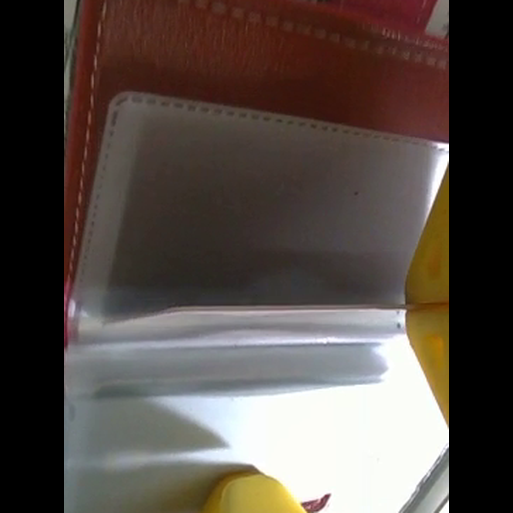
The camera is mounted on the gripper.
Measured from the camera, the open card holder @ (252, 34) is 97 mm away.
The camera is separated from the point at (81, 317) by 115 mm.
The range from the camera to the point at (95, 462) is 133 mm.
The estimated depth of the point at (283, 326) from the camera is 136 mm.
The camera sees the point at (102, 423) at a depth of 127 mm.
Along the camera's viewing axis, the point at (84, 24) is 87 mm out.
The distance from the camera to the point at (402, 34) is 107 mm.
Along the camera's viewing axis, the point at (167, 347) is 126 mm out.
